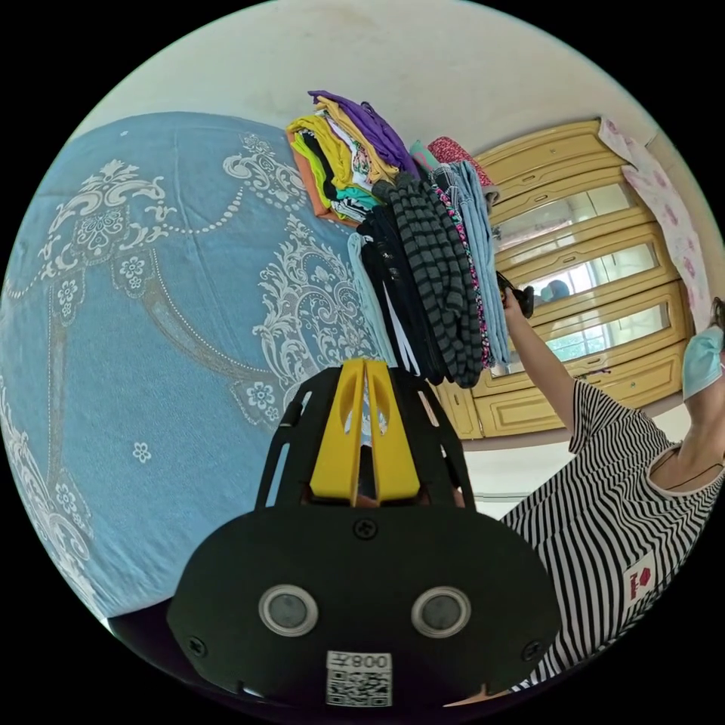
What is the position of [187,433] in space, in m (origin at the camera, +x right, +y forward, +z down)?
(-0.344, 0.317, 0.128)

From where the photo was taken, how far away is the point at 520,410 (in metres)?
1.899

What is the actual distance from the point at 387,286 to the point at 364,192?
38.5 centimetres

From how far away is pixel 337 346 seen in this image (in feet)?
2.160

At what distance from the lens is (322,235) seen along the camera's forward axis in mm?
715

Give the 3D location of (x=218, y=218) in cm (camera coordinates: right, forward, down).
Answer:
(-41.1, 42.5, -42.1)

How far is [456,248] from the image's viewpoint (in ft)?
1.671

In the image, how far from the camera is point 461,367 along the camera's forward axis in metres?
0.626

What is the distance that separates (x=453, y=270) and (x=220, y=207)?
698 mm

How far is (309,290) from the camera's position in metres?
0.621

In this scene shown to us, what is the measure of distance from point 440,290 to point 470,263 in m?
0.120

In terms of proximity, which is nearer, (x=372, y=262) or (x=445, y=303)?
(x=445, y=303)

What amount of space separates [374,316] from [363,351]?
132 mm

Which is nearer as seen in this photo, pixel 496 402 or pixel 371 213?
pixel 371 213

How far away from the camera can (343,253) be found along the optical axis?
0.781 m

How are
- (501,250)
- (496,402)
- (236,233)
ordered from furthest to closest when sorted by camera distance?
1. (496,402)
2. (501,250)
3. (236,233)

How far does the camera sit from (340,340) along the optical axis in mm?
672

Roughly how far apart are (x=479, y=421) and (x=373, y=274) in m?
2.276

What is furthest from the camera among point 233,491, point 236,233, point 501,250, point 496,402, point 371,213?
point 496,402

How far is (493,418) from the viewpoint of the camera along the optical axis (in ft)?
7.063

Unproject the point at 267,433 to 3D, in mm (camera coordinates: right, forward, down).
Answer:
(-219, 441, 147)

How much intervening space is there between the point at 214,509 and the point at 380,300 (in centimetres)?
76.9

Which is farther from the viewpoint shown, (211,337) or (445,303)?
(445,303)
